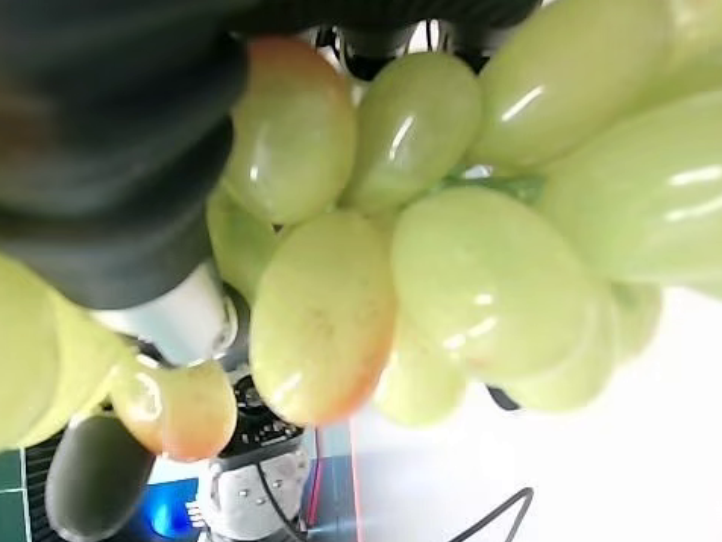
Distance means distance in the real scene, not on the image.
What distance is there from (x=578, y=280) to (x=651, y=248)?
10 millimetres

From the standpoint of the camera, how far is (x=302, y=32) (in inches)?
3.19

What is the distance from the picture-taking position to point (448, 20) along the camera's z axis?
0.083m

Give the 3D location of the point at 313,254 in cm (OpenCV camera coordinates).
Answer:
(-0.9, -0.3, 8.9)

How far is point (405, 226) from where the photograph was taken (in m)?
0.089

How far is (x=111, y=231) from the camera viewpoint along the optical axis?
5.8 cm

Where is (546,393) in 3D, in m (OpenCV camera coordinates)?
(0.033, 0.022, 0.091)

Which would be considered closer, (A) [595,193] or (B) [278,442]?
(A) [595,193]

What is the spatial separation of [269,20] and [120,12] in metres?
0.034

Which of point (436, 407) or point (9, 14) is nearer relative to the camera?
point (9, 14)

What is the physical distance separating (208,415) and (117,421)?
0.033 metres

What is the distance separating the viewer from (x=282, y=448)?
29.3cm

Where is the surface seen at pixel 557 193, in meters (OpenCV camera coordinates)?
(0.032, -0.013, 0.086)

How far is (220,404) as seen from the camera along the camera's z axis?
0.484 feet

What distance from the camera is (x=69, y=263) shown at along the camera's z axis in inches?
2.31

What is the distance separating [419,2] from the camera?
7.7 cm

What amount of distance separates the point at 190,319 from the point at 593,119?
0.076 m

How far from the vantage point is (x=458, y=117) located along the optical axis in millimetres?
88

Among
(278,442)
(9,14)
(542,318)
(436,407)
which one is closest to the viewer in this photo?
(9,14)

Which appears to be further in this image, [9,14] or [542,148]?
[542,148]

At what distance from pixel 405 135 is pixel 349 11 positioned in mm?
23

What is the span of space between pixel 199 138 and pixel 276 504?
0.276m

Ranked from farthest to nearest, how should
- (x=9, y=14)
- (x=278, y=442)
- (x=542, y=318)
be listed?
1. (x=278, y=442)
2. (x=542, y=318)
3. (x=9, y=14)
